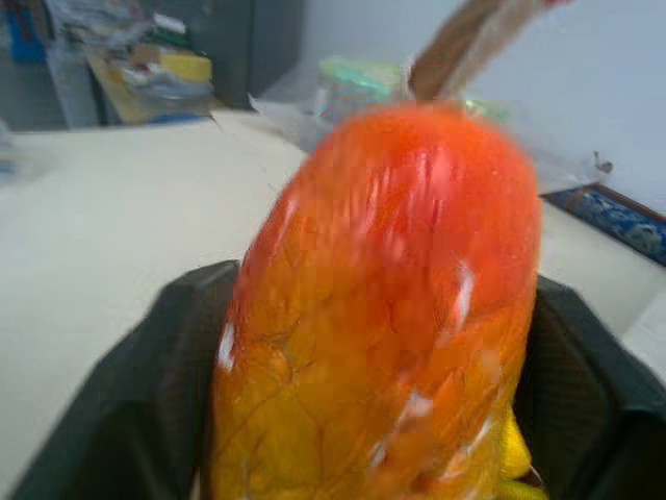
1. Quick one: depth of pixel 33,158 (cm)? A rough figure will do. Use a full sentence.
Relative to the camera, pixel 33,158 sits at a depth of 47 cm.
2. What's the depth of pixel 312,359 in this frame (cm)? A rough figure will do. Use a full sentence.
The range from the camera to pixel 312,359 is 6 cm.
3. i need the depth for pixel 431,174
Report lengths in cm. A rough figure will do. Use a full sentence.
The z-distance from the camera to pixel 431,174 is 6 cm.
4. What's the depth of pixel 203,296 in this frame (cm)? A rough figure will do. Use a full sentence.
Pixel 203,296 lies at roughly 7 cm from the camera.
